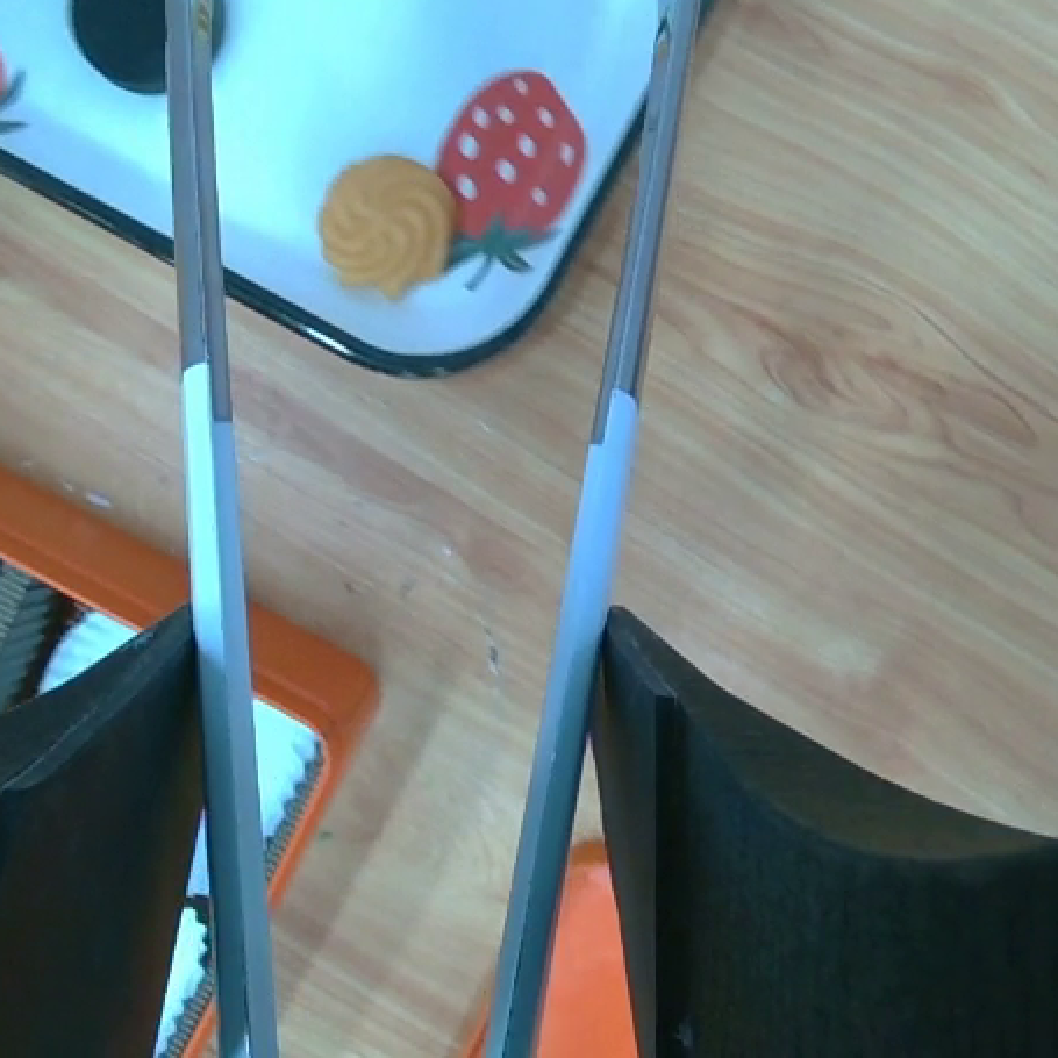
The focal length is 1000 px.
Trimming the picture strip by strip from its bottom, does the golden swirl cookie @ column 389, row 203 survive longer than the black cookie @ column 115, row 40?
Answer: no
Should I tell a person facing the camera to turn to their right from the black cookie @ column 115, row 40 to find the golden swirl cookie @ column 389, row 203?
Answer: no
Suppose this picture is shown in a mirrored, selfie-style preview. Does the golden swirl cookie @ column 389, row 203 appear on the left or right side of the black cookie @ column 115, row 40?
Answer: left
